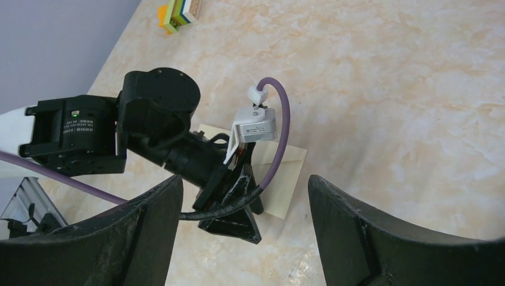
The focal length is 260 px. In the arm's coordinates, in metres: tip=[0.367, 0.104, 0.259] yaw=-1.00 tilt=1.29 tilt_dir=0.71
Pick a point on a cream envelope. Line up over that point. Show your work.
Cream envelope: at (277, 193)
Spot straight below the gripper: (324, 221)
Error right in the picture ≈ -0.068 m
Error up in the picture ≈ 0.042 m
Picture right, in the arm's axes = (cos(yaw), sin(yaw)) = (cos(-1.00), sin(-1.00)) = (0.540, -0.841)
Picture up, in the arm's axes = (-sin(yaw), cos(yaw)) = (0.841, 0.540)
Move = error right * picture right + error up * picture up = -0.068 * (0.540, -0.841) + 0.042 * (0.841, 0.540) = (-0.001, 0.080) m
Target = tip + move = (0.367, 0.104) + (-0.001, 0.080) = (0.366, 0.184) m
Distance to move = sqrt((-0.001)^2 + 0.080^2) = 0.080 m
Lined up before the move (within 0.02 m)? 0.080 >= 0.02, so no
